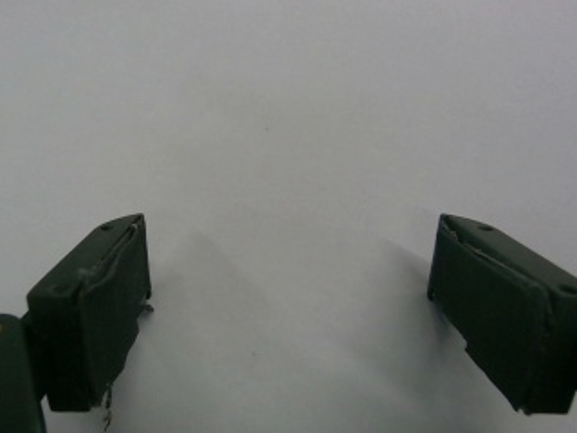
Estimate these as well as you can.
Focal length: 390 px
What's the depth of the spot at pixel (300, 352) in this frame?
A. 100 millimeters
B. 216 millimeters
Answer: A
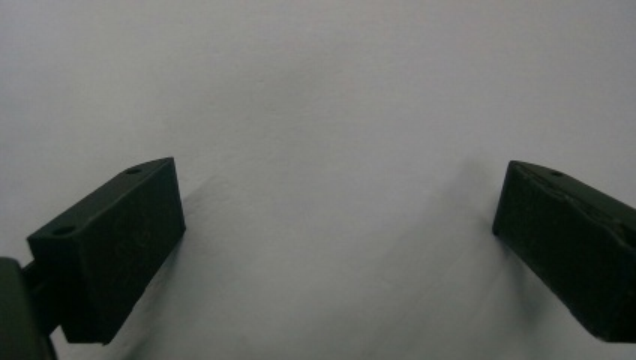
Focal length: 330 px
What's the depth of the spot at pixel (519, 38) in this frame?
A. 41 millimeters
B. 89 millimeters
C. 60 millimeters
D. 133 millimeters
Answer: D
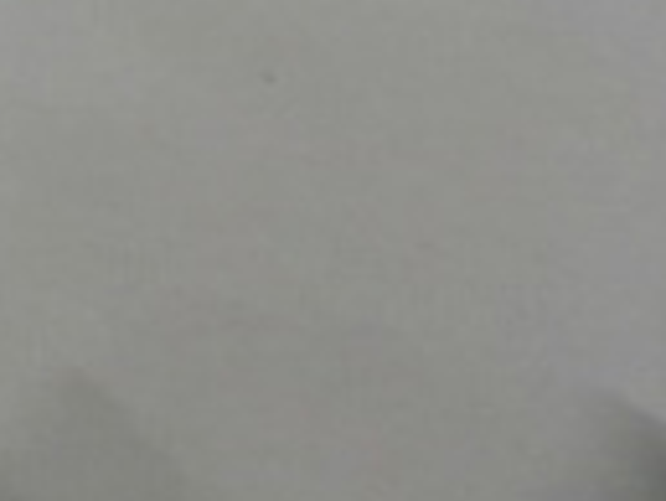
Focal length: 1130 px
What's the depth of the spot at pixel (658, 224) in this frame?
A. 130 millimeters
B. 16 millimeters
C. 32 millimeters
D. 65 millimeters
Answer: A
